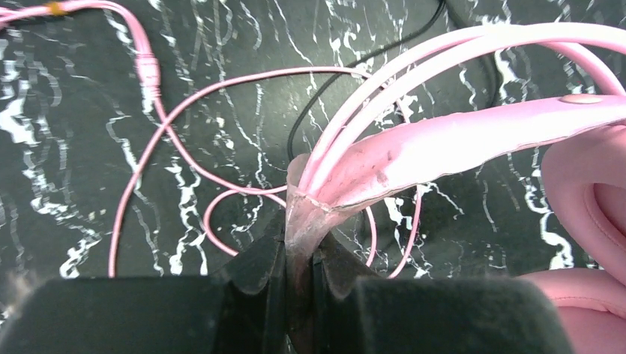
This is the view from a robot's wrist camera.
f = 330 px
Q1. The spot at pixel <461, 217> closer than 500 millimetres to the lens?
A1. yep

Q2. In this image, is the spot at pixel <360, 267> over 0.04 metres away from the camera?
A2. yep

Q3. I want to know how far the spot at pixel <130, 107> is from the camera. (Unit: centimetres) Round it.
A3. 29 centimetres

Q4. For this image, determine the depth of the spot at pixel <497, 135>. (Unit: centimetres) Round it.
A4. 11 centimetres

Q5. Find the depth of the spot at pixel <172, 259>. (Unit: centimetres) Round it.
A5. 31 centimetres

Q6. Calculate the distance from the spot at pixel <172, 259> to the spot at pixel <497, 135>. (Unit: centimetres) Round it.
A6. 30 centimetres

